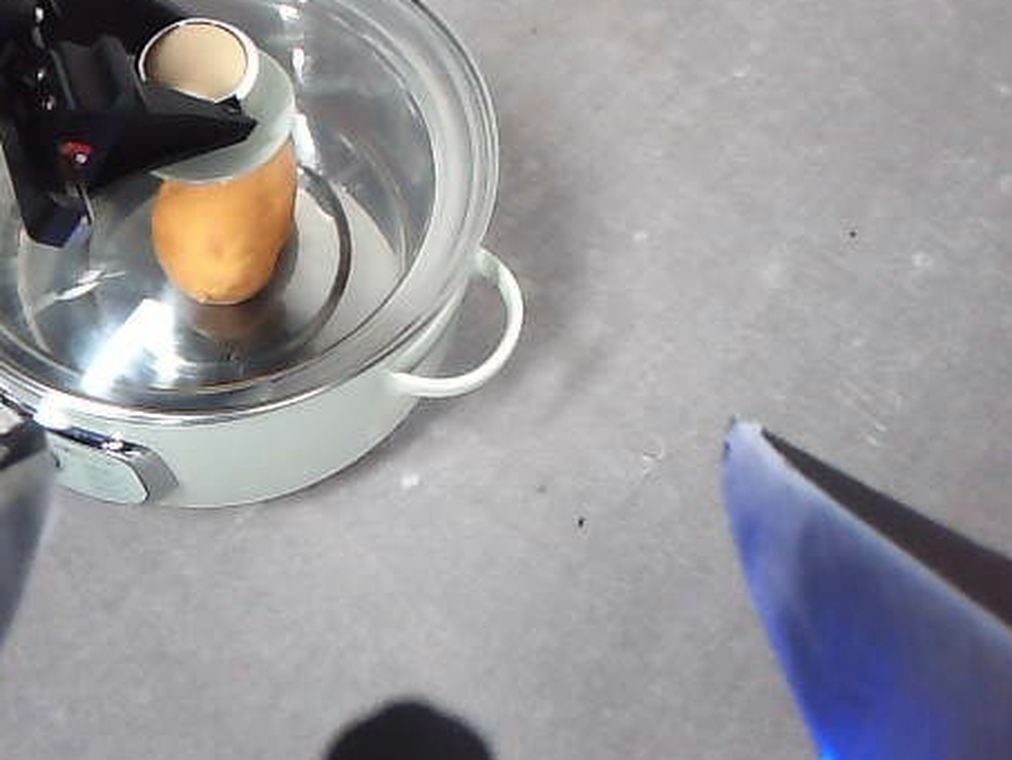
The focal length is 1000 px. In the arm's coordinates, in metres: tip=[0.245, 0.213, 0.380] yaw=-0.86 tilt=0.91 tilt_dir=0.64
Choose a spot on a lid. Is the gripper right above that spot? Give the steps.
Lid: at (79, 320)
Going straight down, the gripper lands at: (305, 733)
Gap right in the image ~ -0.119 m
Gap up in the image ~ 0.171 m
Image right, in the arm's axes = (cos(yaw), sin(yaw)) = (cos(-0.86), sin(-0.86)) = (0.652, -0.758)
Image up, in the arm's axes = (-sin(yaw), cos(yaw)) = (0.758, 0.652)
Move = gap right * image right + gap up * image up = -0.119 * (0.652, -0.758) + 0.171 * (0.758, 0.652) = (0.052, 0.202) m
Goal = tip + move = (0.245, 0.213) + (0.052, 0.202) = (0.297, 0.415) m
Distance to move = sqrt(0.052**2 + 0.202**2) = 0.209 m
Lined up (within 0.02 m)? 0.209 >= 0.02, so no
